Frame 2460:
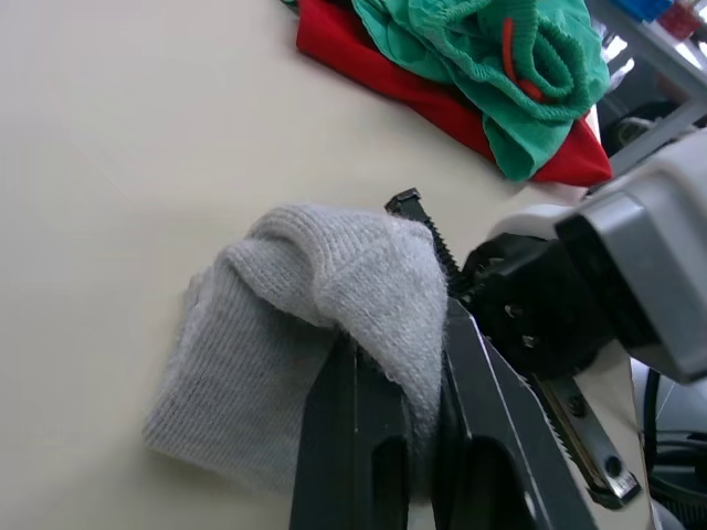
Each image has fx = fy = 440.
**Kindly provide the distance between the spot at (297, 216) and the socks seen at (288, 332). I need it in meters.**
Looks like 0.023 m.

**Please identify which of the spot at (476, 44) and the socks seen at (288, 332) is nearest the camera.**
Should be the socks seen at (288, 332).

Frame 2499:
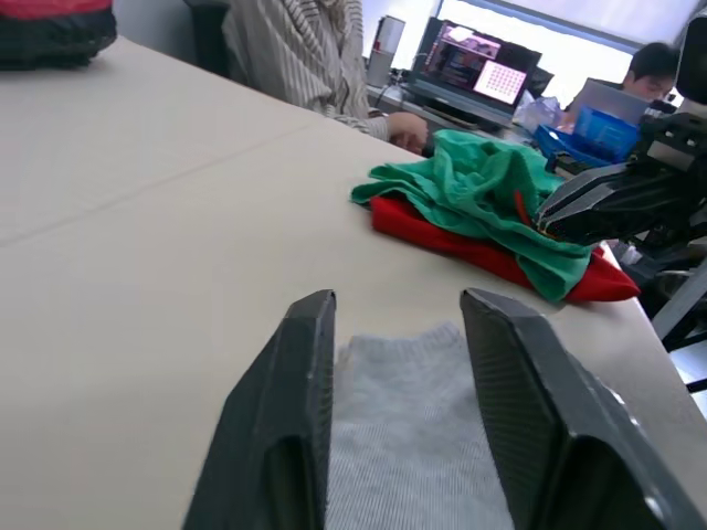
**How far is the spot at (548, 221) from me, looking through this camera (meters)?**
I'd estimate 0.208 m.

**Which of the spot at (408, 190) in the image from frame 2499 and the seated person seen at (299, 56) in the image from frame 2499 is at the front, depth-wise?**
The spot at (408, 190) in the image from frame 2499 is nearer.

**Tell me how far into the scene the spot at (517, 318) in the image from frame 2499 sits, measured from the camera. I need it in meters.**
Roughly 0.075 m.

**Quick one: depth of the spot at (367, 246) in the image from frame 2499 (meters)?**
I'd estimate 0.309 m.

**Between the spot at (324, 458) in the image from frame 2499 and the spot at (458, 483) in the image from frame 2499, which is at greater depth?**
Farther: the spot at (458, 483) in the image from frame 2499

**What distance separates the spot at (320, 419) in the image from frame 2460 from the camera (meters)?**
Looks like 0.060 m.

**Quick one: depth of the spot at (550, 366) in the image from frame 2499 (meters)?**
It's about 0.065 m away.

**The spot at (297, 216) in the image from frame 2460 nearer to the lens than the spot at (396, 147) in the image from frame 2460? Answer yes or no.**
Yes

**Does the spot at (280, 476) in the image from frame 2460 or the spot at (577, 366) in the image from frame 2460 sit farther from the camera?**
Probably the spot at (577, 366) in the image from frame 2460.

